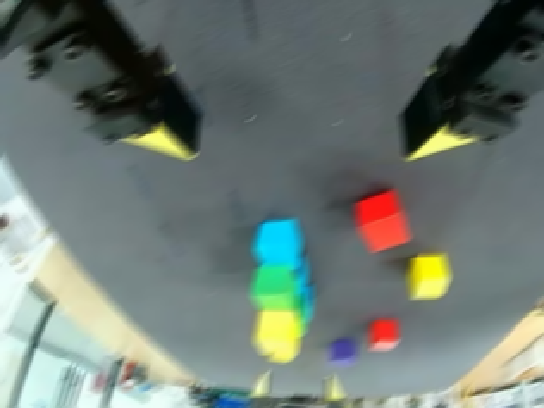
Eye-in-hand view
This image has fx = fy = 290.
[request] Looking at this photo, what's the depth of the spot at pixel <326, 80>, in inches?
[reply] About 6 inches from the camera.
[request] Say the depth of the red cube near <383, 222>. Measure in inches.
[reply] It's roughly 7 inches from the lens.
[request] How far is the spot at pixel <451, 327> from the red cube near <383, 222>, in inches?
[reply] Looks like 10 inches.
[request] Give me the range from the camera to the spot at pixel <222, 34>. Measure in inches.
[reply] 6 inches or so.
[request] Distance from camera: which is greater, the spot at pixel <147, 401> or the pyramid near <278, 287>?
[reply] The spot at pixel <147, 401> is further.
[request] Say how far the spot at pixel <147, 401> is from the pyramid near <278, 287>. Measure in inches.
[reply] It's about 206 inches.
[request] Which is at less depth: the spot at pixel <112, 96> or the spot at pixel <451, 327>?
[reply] I'd say the spot at pixel <112, 96>.
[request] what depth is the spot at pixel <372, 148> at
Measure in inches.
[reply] About 7 inches.
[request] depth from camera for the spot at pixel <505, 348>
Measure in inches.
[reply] Its depth is about 69 inches.
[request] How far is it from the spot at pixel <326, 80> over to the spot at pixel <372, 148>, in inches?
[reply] About 2 inches.
